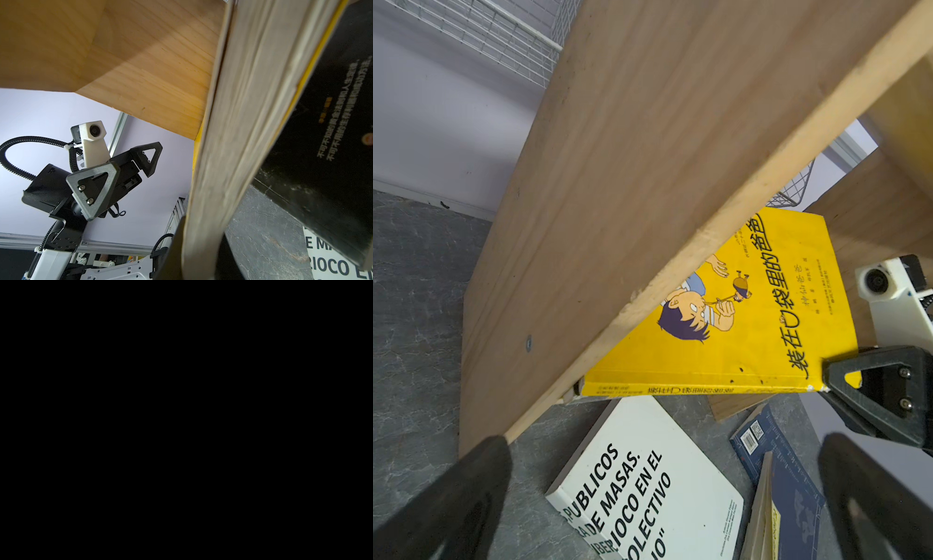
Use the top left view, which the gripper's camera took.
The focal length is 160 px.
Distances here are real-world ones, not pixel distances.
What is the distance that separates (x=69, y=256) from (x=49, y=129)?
17.77 inches

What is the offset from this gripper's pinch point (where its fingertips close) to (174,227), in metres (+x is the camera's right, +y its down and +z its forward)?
(-0.061, 0.347, 0.682)

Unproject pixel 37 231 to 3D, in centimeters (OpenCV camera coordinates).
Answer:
(-60.3, 34.8, 69.8)

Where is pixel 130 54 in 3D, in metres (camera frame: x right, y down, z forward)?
(-0.072, -0.106, 0.209)

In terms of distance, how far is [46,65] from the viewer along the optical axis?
0.466 ft

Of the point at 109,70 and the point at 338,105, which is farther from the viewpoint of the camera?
the point at 109,70

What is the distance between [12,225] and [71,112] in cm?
47.2

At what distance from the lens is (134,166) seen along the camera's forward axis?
0.336 metres

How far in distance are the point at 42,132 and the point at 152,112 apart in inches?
23.93

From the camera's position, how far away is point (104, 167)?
218 millimetres

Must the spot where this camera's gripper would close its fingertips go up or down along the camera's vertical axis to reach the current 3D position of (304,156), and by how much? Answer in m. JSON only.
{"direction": "up", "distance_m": 0.036}

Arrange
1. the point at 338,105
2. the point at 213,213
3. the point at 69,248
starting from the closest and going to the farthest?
the point at 213,213 < the point at 338,105 < the point at 69,248

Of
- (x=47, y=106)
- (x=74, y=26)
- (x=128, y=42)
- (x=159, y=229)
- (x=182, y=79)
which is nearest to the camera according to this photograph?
(x=74, y=26)

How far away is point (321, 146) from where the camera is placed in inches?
3.84

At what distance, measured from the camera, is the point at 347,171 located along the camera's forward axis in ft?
0.270

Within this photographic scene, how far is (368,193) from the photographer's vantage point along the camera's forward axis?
0.238ft

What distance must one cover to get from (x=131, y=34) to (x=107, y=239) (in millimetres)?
860

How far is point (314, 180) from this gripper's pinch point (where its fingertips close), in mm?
81

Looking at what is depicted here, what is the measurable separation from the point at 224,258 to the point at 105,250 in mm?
915

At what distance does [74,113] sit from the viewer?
62.3 centimetres

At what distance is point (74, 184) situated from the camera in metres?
0.230

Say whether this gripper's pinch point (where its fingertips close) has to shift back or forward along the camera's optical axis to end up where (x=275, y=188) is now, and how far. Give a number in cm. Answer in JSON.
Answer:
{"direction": "forward", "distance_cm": 2.7}

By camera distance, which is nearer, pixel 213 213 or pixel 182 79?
pixel 213 213

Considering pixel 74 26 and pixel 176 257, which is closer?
pixel 176 257

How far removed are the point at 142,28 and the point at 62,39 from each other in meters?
0.095

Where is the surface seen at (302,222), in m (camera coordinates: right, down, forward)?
(0.077, 0.051, 0.100)
